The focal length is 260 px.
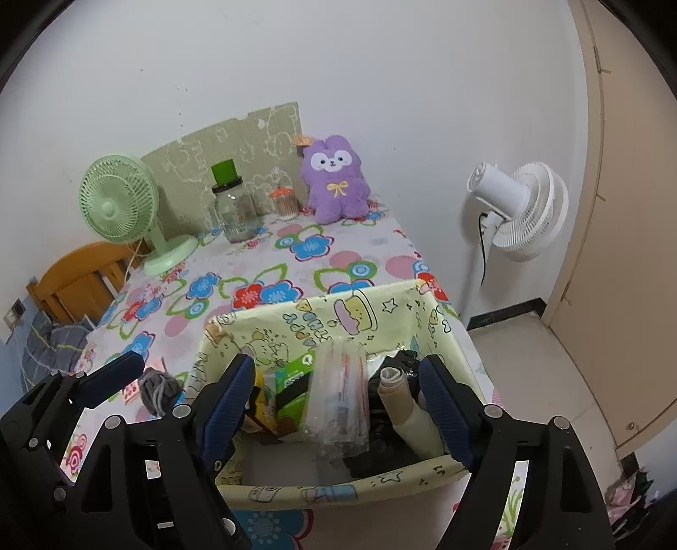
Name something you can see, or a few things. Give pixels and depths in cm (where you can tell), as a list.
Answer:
- wooden chair [76, 275]
- clear plastic bag [338, 397]
- white floor fan [520, 211]: 51.2 cm
- yellow cartoon-print fabric box [321, 304]: 21.5 cm
- purple plush bunny [336, 182]: 51.8 cm
- beige cloth roll [402, 406]: 14.8 cm

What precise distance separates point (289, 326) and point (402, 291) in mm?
100

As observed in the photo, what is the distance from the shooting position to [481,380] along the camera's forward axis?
0.737ft

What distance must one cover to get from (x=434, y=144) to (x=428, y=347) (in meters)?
0.624

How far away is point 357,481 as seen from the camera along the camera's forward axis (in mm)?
106

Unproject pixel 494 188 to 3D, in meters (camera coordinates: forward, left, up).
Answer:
(0.505, -0.377, 0.242)

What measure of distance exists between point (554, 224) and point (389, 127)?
467 millimetres

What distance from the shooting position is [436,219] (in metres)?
0.736

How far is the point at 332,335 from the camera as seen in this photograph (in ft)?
0.763

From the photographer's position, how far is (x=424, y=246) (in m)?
0.790

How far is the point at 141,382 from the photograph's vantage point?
0.242 m

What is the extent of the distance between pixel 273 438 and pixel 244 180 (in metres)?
0.612

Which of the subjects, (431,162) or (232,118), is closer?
(232,118)

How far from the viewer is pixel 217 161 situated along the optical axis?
56.4 cm

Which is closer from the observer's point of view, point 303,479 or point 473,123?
point 303,479

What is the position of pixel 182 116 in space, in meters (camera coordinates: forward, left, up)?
(0.464, 0.391, 0.440)

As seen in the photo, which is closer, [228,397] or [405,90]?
[228,397]

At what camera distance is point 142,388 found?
0.776ft
